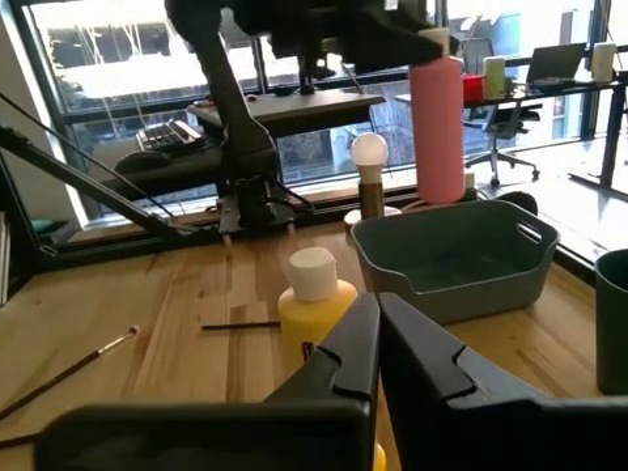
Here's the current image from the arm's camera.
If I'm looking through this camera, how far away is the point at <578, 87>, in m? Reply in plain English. In camera coordinates, the point at <578, 87> has a depth of 2.295 m.
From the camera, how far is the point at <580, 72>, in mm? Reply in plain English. The point at <580, 72> has a depth from the camera of 2533 mm.
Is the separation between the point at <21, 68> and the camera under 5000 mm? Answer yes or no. Yes
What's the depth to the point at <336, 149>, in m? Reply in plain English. From where the picture was taken, the point at <336, 149> is about 3.442 m away.
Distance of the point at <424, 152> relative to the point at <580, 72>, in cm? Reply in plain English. The segment joining the point at <580, 72> and the point at <424, 152> has a length of 280.5 cm.
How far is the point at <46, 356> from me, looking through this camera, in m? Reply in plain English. The range from the camera to the point at <46, 356> is 0.483 m.
